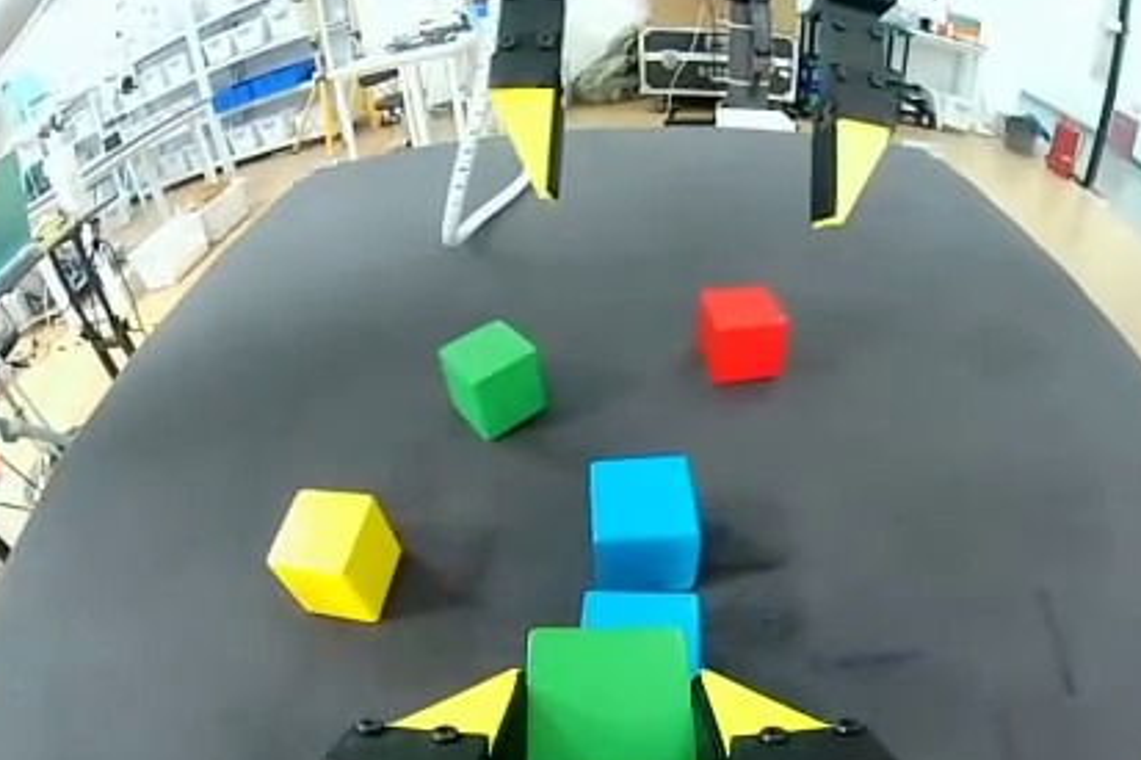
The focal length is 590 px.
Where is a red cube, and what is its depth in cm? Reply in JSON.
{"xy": [744, 333], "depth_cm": 23.1}
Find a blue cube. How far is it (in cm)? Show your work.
Position in the image: (642, 498)
Endpoints: (591, 527), (696, 522)
Size in the image = √((696 − 591)² + (527 − 522)²) = 105 px
Physical size ≈ 2.9 cm
Distance = focal length × physical size ÷ size in the image = 590 × 2.9 ÷ 105 = 16.3 cm
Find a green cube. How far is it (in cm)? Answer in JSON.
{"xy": [493, 377], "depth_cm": 21.1}
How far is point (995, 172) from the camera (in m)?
2.753
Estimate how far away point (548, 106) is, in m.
0.150
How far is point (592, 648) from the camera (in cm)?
10.2
